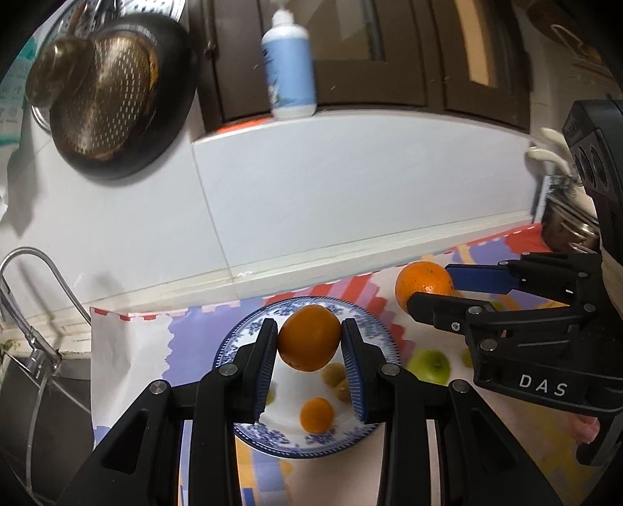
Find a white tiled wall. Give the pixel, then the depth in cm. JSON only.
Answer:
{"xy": [350, 187], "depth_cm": 30.9}

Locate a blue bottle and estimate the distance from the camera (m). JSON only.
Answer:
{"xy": [288, 65], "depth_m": 0.208}

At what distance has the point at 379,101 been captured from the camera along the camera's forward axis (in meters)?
0.30

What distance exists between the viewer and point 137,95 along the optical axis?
0.489 ft

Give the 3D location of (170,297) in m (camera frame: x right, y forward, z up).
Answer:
(-0.218, 0.330, -0.053)

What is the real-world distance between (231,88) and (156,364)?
0.41 meters

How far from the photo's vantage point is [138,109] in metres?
0.16

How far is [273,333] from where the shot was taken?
0.11 m

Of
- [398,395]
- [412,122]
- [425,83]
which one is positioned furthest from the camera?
[425,83]

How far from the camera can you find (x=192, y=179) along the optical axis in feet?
0.85

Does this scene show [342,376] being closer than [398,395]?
No

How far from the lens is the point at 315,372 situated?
9.90 inches

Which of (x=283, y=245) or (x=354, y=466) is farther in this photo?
(x=283, y=245)

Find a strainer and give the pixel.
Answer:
(113, 101)

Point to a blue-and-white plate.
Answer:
[241, 343]

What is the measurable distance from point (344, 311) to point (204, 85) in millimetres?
376

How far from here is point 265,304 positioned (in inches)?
13.45

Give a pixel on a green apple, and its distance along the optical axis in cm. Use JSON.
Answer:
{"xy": [430, 366], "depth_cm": 19.4}

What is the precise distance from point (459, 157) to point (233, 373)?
0.42 metres

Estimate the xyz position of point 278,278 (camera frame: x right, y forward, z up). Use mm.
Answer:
(-45, 351, -21)

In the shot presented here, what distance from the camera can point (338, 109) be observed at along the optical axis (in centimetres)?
29.5

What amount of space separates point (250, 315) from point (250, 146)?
223 millimetres
